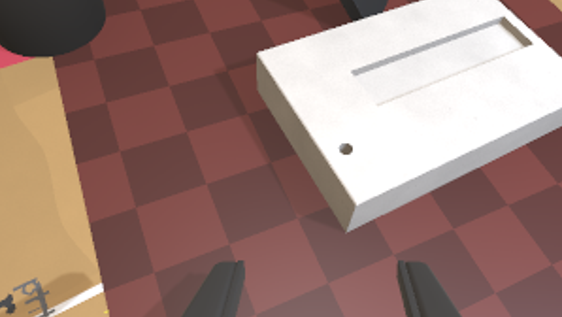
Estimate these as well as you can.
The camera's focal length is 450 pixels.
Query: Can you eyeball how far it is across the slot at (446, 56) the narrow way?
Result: ~2.0 cm
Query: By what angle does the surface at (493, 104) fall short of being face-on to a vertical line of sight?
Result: ~0 deg
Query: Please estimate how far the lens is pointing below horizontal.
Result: ~57 deg
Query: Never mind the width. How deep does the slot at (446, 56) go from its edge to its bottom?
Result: ~0.4 cm
